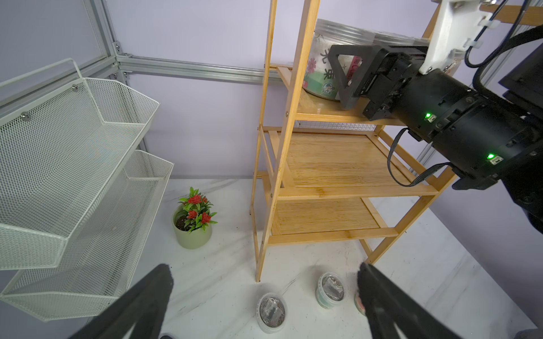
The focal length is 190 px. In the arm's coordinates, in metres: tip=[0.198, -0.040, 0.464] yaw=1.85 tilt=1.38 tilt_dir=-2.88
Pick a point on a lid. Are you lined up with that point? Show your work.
Lid: at (353, 36)
Going straight down, the gripper lands: below the image
Error right in the image ~ 0.098 m
Error up in the image ~ 0.237 m
Image right, in the arm's axes = (cos(yaw), sin(yaw)) = (cos(1.85), sin(1.85)) = (-0.276, 0.961)
Image up, in the arm's axes = (-sin(yaw), cos(yaw)) = (-0.961, -0.276)
Move = error right * image right + error up * image up = 0.098 * (-0.276, 0.961) + 0.237 * (-0.961, -0.276) = (-0.255, 0.029) m
New position = tip + move = (0.198, -0.040) + (-0.255, 0.029) = (-0.057, -0.011) m
Distance to move = sqrt((-0.255)**2 + 0.029**2) = 0.257 m
Lined up (within 0.02 m)? 0.257 >= 0.02, so no
